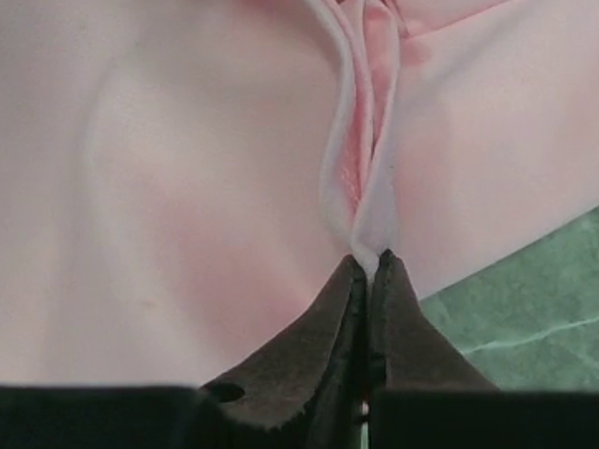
Given point (x=538, y=286) and point (x=135, y=12), return the one closer to the camera. -> point (x=135, y=12)
how far away is point (x=526, y=175) from the camera in this shot
I need it in mm. -> 200
Could you estimate how far point (x=455, y=310) is from the camera, in mm? -> 220
